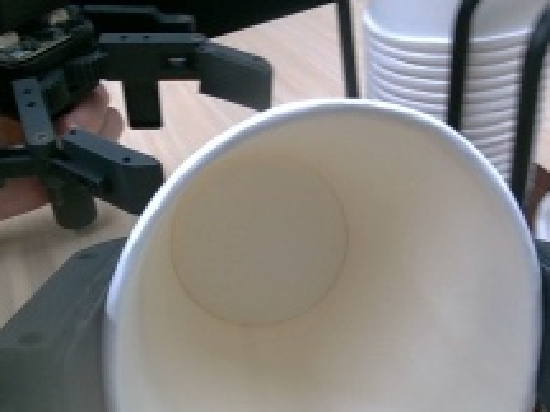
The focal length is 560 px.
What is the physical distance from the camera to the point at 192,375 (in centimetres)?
10.4

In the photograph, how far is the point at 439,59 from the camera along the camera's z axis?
19.9 cm

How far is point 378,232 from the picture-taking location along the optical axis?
0.127 meters

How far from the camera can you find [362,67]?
438 millimetres

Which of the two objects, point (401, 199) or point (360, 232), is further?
point (360, 232)

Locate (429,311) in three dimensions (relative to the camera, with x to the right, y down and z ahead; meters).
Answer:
(0.030, 0.021, 0.106)

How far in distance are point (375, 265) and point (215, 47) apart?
16.1cm

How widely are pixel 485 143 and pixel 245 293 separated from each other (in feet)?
0.395

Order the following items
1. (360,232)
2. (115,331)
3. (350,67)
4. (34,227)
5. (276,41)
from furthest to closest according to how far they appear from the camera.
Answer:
(276,41), (34,227), (350,67), (360,232), (115,331)

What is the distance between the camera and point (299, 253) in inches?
6.07

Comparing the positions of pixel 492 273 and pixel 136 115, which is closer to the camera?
pixel 492 273

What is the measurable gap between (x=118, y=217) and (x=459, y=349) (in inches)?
10.33

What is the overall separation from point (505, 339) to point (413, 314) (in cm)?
2.5

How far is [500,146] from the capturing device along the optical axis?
219 mm

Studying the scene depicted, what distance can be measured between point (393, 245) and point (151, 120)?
192 mm

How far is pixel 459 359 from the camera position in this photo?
0.095 m

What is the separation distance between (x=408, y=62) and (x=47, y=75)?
0.150 m

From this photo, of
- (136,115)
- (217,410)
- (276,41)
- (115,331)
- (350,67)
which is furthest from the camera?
(276,41)

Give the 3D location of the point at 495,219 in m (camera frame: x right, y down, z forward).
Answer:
(0.034, 0.002, 0.085)

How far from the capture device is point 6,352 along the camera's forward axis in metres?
0.062

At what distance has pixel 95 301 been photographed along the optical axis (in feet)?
0.239

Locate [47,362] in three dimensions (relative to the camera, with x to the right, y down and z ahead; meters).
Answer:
(-0.026, 0.018, 0.061)

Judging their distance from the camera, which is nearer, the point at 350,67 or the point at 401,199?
the point at 401,199
